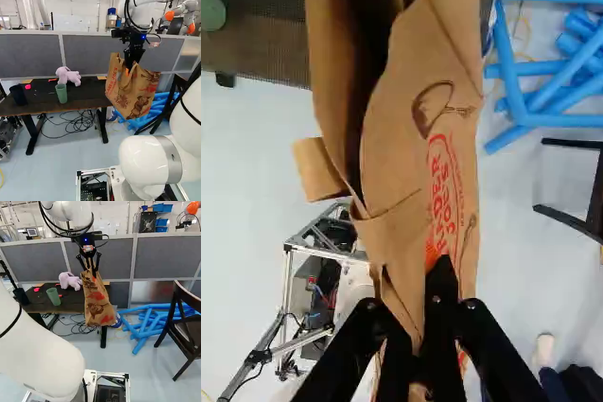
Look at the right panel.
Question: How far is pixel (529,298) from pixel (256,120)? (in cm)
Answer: 181.9 centimeters

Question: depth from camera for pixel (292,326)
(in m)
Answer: 0.798 meters

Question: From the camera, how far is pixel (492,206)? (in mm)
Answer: 1215 millimeters

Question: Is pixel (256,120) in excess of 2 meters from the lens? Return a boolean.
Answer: False

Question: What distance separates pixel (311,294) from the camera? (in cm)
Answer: 80.8 centimeters

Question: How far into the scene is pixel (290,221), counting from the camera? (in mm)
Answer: 1284 millimeters

